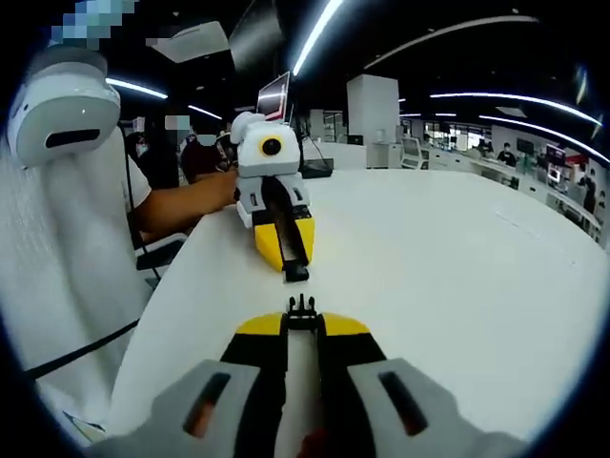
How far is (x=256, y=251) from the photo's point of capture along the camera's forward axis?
22.9 cm

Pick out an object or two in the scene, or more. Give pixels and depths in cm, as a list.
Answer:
- monitor (276,97): 77.7 cm

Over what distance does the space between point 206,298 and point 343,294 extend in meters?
0.121

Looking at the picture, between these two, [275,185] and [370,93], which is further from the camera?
[370,93]

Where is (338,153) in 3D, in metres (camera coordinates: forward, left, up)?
(2.061, -0.376, 0.828)

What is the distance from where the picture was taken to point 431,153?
247.8 cm

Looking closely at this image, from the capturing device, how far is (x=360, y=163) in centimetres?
210.3

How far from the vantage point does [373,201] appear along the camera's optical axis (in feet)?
1.177

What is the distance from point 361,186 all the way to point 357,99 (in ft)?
16.135

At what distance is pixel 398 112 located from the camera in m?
3.870

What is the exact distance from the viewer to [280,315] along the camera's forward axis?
113 millimetres

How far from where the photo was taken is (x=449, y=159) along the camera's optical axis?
6.911 ft

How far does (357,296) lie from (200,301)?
137mm

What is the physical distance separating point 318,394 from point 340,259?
0.457 feet

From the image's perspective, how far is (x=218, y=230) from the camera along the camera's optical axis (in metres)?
0.288

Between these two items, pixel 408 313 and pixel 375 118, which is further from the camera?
pixel 375 118

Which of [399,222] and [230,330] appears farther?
[399,222]

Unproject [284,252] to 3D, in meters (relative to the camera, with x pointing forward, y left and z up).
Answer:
(0.220, 0.021, -0.025)
